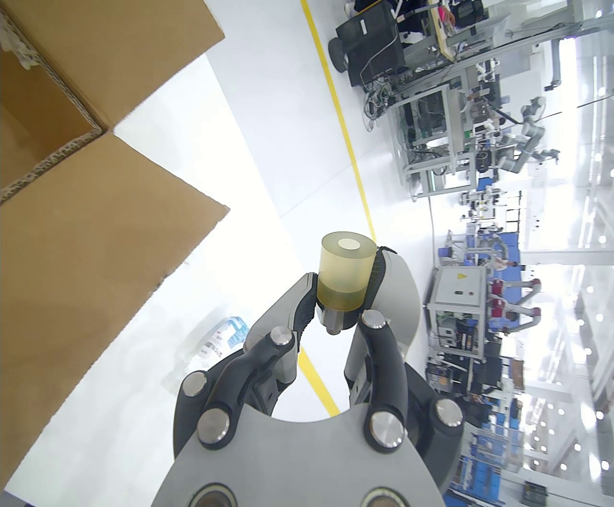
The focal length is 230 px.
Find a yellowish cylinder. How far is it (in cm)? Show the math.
Pixel: (347, 274)
Opposite edges: (341, 312), (350, 232)
Size in pixels = sqrt((350 - 341)^2 + (312 - 232)^2) = 81 px
Real size ≈ 3.7 cm
Distance from the camera = focal length * real size / size in pixels = 230 * 3.7 / 81 = 10.5 cm
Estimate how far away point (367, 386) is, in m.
0.07
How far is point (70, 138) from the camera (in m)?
0.19
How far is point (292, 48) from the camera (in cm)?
153.1
